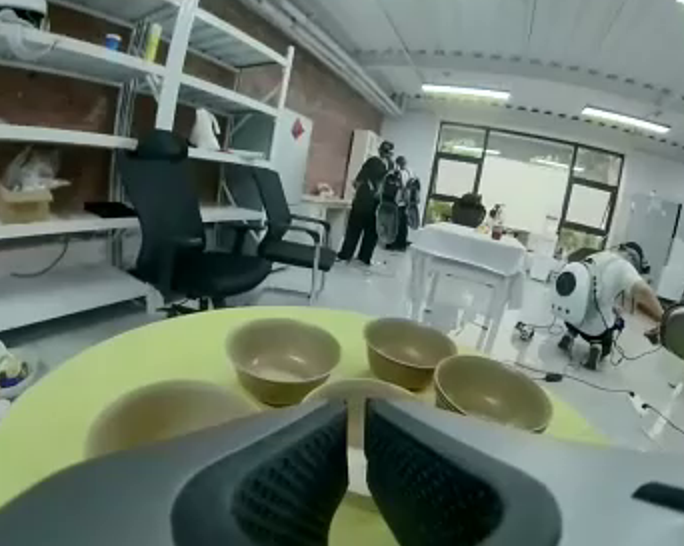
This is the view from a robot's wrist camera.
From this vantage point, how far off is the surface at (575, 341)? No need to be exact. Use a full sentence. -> Measured from the camera, the surface at (575, 341) is 2.4 m away.
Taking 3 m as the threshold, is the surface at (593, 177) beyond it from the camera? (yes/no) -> Yes
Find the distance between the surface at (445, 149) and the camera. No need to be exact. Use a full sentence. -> The depth at the surface at (445, 149) is 5.3 m.
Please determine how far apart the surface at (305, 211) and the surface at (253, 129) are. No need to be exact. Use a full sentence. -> In the real scene, the surface at (305, 211) and the surface at (253, 129) are separated by 1.1 m, point to point.
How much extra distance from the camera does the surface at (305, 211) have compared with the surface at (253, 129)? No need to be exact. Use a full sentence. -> The surface at (305, 211) sits deeper in the scene than the surface at (253, 129), by 0.8 m.
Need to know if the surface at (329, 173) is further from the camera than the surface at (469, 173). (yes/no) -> No
